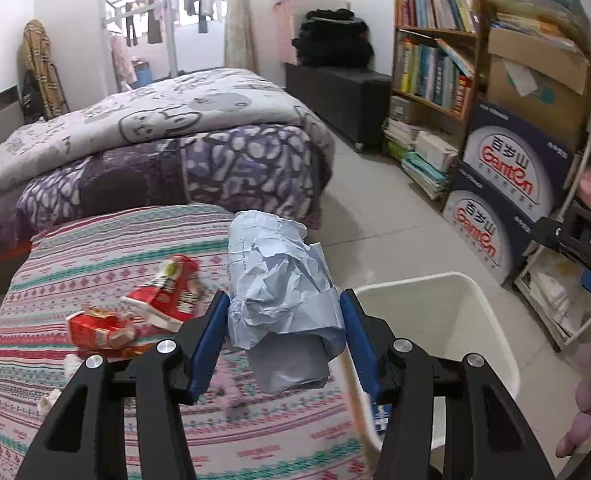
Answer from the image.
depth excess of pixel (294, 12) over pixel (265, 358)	121.3 centimetres.
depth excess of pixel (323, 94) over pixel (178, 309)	110.3 centimetres.
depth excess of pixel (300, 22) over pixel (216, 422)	117.3 centimetres.
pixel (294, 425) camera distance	20.1 centimetres.
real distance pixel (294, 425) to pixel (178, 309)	17.7 centimetres.
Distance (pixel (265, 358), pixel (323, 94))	157.8 centimetres.
